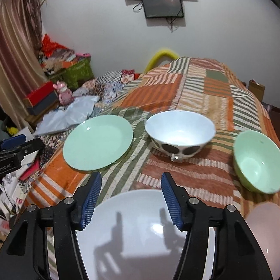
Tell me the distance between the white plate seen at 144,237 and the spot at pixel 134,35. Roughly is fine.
1667 mm.
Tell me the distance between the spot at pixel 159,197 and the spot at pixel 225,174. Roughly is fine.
138 mm.
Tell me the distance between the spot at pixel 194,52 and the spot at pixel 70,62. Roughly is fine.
1408 mm.
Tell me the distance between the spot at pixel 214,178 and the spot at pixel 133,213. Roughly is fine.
149 mm.
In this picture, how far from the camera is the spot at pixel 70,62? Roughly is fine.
1208 mm.
